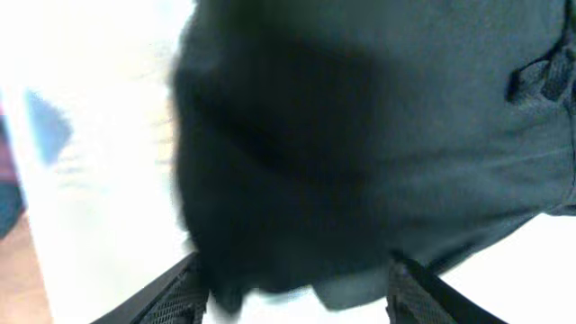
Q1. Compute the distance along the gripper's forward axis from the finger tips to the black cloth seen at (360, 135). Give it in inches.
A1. around 5.2 inches

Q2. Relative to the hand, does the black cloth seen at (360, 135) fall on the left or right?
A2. right

